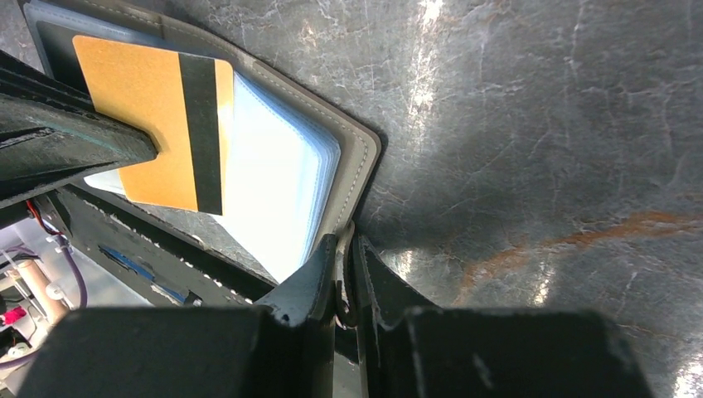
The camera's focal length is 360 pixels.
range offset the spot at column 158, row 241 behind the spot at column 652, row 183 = 0.209 meters
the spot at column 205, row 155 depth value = 0.161 meters
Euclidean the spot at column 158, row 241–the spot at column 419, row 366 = 0.311 meters
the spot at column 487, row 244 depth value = 0.118 meters
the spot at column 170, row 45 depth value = 0.144 meters
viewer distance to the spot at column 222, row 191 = 0.175 meters
